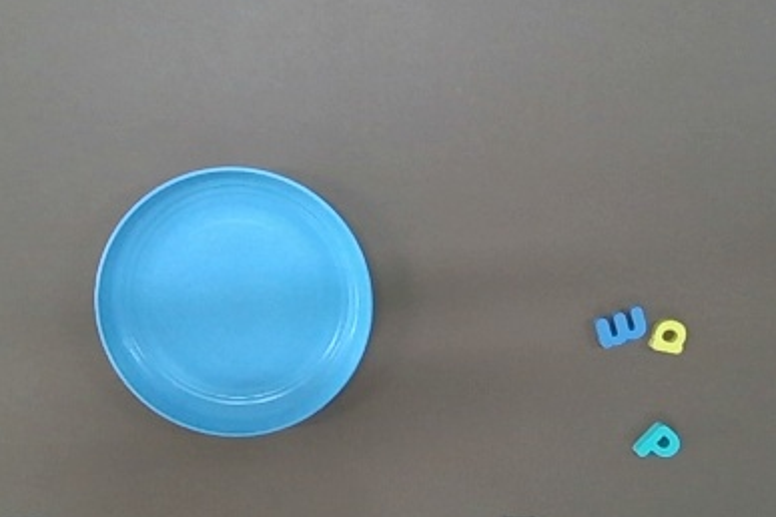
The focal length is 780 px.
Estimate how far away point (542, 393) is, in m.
0.597
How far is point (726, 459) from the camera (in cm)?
61.0
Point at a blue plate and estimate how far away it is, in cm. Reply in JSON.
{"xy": [233, 305], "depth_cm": 57.5}
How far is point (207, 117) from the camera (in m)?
0.558
